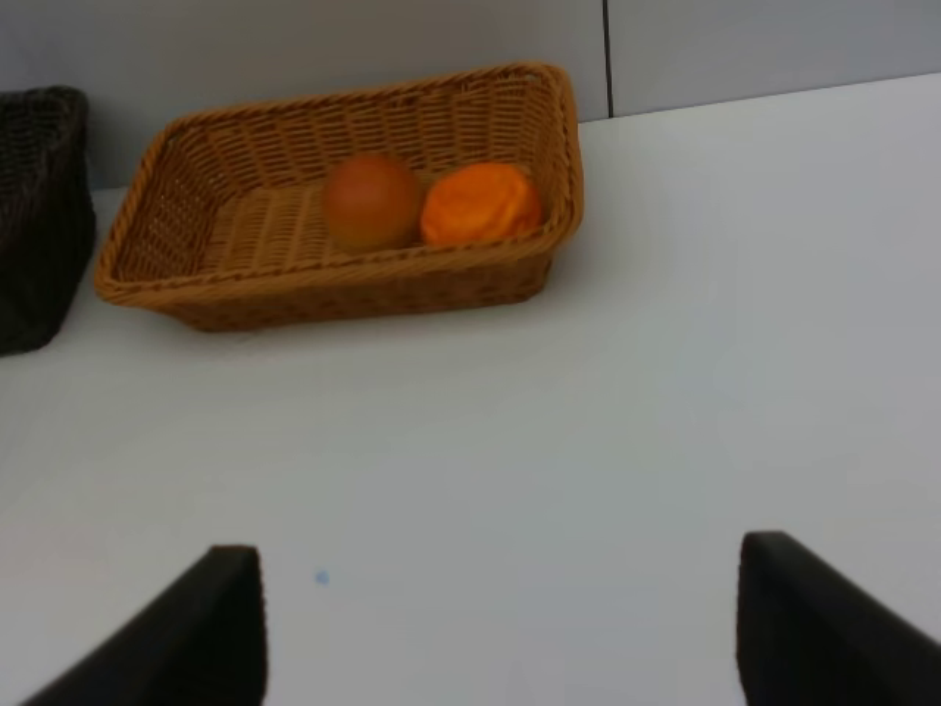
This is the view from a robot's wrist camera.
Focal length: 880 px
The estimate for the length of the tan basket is 28.7 centimeters.
